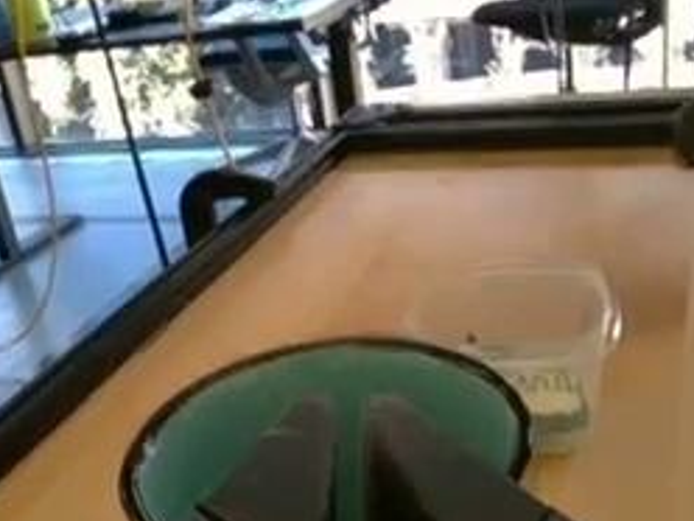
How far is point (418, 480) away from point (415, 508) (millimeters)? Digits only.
4
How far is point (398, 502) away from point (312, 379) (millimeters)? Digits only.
185
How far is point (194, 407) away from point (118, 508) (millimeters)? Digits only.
134
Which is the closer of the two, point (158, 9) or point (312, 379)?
point (312, 379)
